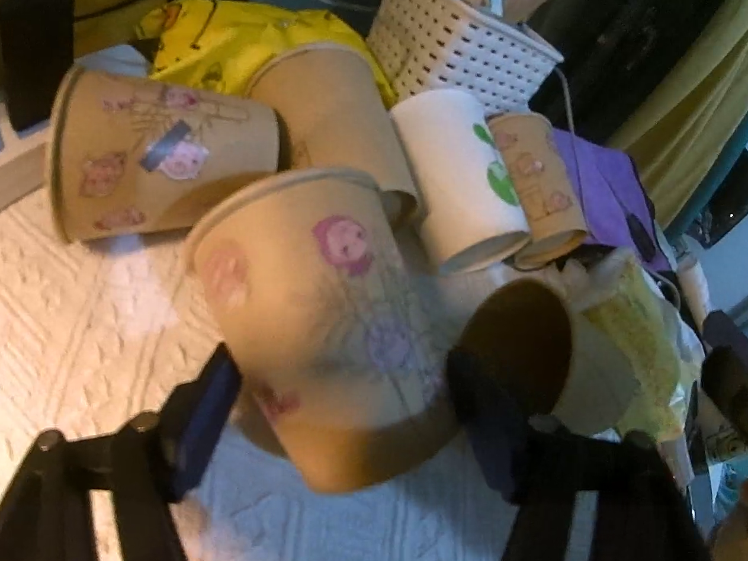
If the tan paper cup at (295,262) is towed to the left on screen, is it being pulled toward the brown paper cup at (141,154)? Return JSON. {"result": "yes"}
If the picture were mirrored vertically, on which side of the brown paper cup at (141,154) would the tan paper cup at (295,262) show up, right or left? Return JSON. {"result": "right"}
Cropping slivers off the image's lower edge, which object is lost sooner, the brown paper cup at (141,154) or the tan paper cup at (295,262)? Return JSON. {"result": "the tan paper cup"}
